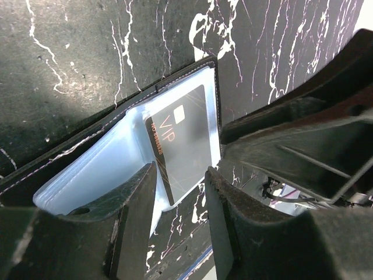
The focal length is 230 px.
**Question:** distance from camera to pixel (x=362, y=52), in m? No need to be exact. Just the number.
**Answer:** 0.14

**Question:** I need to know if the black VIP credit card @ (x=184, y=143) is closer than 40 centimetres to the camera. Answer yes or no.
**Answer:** Yes

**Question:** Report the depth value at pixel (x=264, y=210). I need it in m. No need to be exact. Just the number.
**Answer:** 0.08

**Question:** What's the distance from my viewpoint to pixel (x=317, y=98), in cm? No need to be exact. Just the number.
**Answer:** 16

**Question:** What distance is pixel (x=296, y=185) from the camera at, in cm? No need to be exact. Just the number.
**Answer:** 16

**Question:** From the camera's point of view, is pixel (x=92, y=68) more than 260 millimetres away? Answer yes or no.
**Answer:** No

